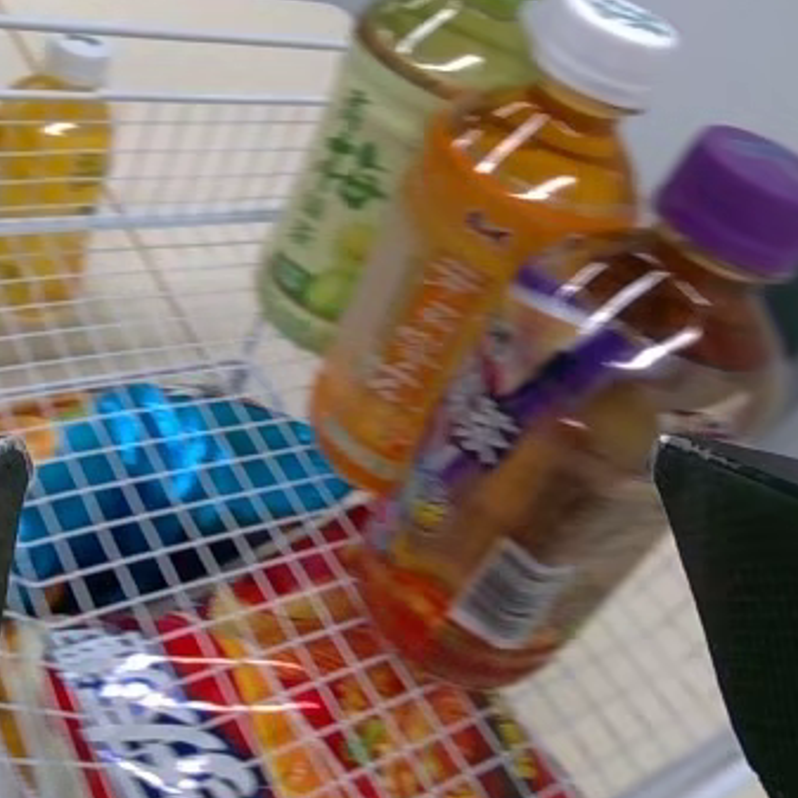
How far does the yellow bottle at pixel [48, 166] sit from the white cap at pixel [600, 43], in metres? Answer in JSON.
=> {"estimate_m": 0.29}
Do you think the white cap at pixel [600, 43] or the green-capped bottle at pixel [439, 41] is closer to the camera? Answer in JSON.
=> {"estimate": "white cap"}
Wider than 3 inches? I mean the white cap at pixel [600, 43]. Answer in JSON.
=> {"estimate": false}
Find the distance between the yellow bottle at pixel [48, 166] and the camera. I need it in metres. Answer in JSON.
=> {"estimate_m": 0.45}
